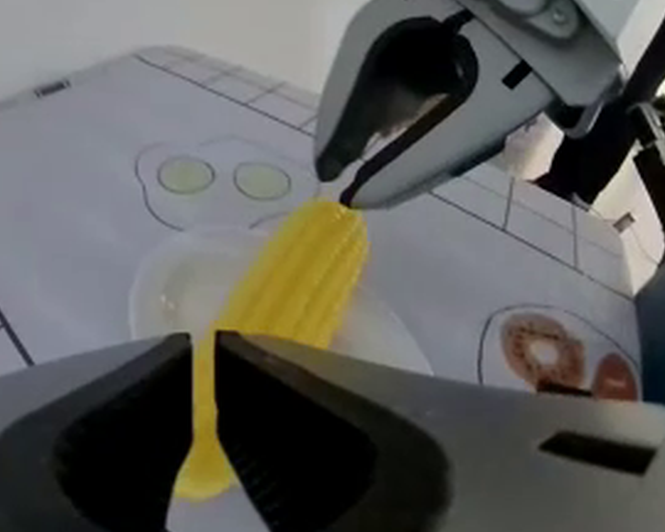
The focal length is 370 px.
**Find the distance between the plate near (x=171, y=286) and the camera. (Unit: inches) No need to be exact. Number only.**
8

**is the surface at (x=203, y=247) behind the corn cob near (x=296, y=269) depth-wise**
yes

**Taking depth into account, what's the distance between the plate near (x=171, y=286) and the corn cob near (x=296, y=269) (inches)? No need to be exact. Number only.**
3

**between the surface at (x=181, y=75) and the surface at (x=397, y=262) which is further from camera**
surface at (x=181, y=75)

